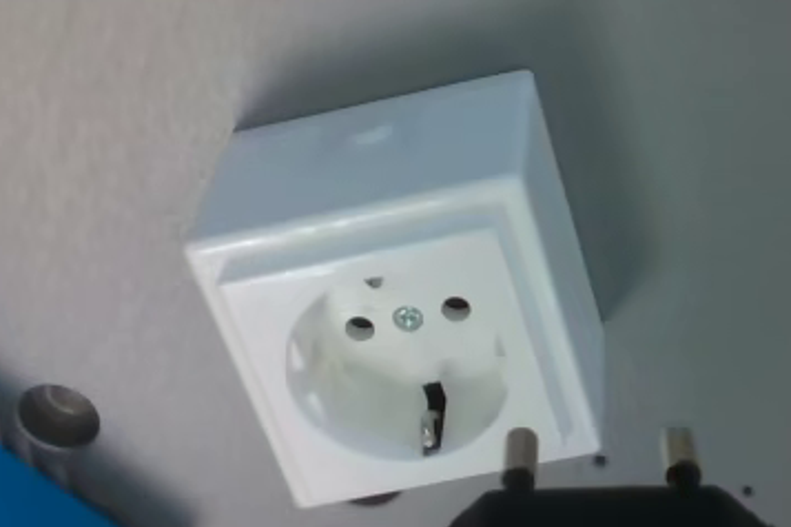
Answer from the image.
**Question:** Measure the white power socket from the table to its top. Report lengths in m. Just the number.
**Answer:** 0.050

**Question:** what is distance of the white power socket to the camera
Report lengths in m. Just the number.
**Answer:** 0.244

